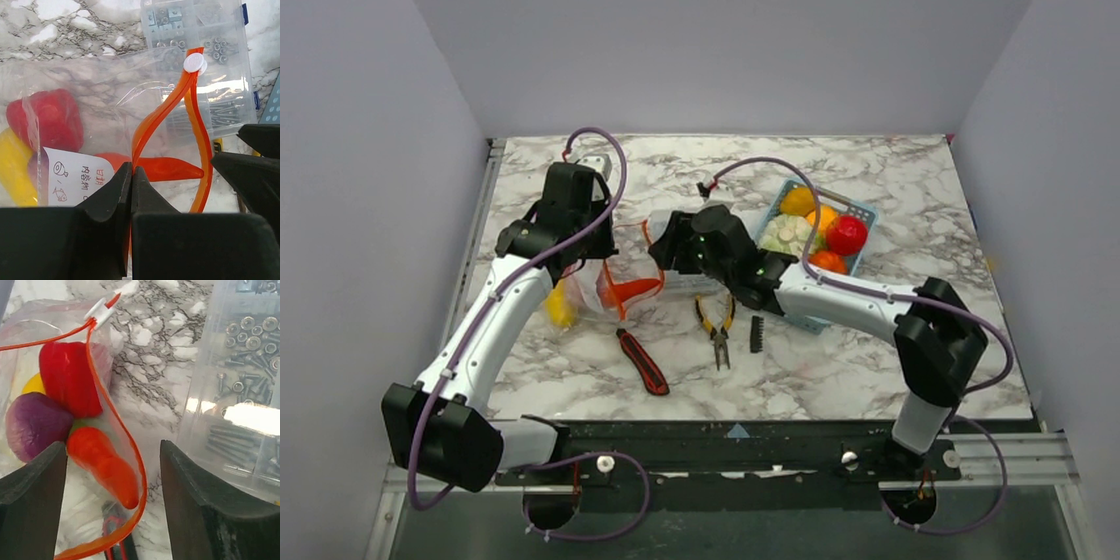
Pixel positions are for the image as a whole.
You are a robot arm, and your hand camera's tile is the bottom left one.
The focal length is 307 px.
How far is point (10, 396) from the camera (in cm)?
47.2
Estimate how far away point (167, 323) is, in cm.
33.7
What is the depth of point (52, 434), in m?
0.301
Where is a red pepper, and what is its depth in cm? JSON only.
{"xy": [68, 375], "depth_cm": 31.0}
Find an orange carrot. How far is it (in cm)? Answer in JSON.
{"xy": [107, 461], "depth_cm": 22.8}
